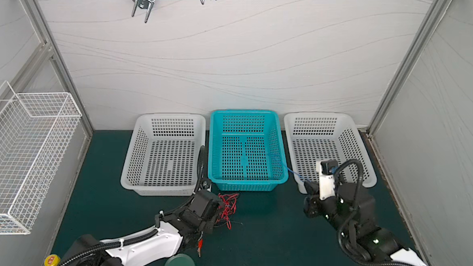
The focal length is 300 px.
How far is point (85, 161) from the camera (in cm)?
114.0
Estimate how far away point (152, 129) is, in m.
1.193
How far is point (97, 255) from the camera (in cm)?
48.4
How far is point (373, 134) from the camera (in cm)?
127.4
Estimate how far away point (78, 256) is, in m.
0.445
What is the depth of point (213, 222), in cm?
82.1
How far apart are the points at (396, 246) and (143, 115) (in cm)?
91.8
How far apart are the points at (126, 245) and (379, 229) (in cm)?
50.6
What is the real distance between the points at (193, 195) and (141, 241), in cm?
20.9
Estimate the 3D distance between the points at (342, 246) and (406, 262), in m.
0.111
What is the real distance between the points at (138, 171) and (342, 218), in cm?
72.0
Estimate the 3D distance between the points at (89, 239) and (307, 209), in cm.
48.4
